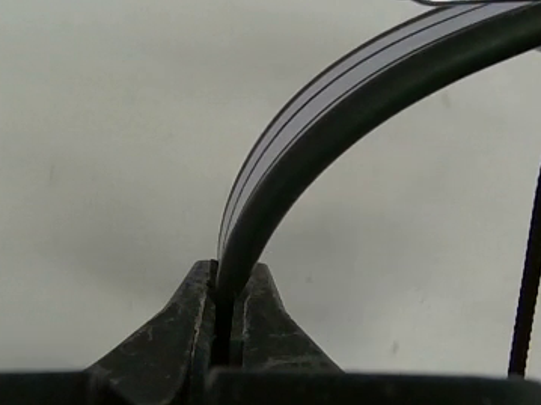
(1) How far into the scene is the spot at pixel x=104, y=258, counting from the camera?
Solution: 36.0 cm.
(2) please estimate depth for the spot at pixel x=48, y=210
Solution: 36.2 cm.
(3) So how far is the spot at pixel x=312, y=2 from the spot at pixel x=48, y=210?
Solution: 23.3 cm.
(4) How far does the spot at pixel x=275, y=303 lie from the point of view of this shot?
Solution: 11.1 cm.
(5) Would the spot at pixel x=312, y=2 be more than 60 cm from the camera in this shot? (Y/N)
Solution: N.
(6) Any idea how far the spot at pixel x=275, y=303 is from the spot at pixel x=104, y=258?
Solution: 27.0 cm.
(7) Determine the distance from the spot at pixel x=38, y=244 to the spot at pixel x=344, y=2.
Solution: 26.9 cm.
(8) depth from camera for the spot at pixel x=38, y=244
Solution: 35.6 cm.
